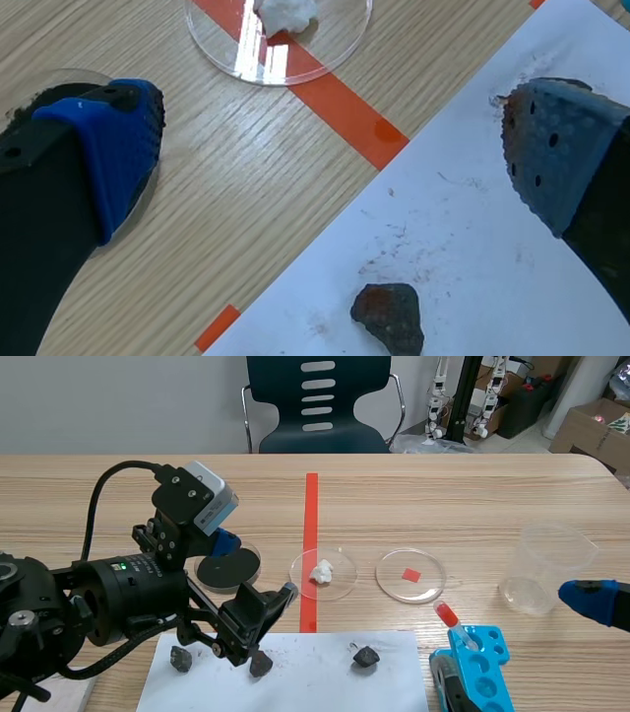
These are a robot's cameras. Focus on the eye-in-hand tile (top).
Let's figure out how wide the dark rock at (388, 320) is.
2.3 cm
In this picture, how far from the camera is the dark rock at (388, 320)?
18.3 cm
